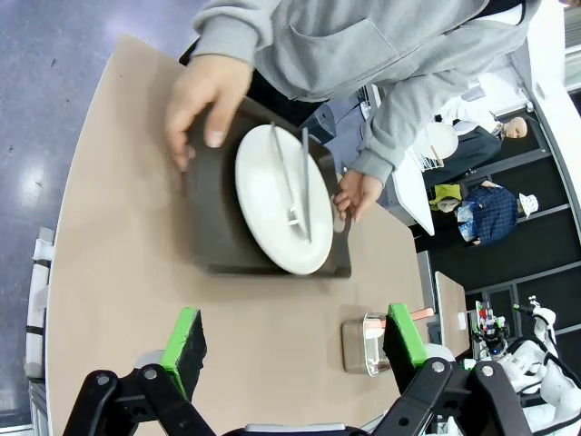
1. Depth estimate for the surface at x=512, y=114, please. In centimetres, please.
368.2 cm
2. What is the distance between the camera and the surface at x=536, y=195, in centimetres?
375.4 cm
3. What's the range from the camera to the surface at x=207, y=326, in centimetres?
38.4 cm
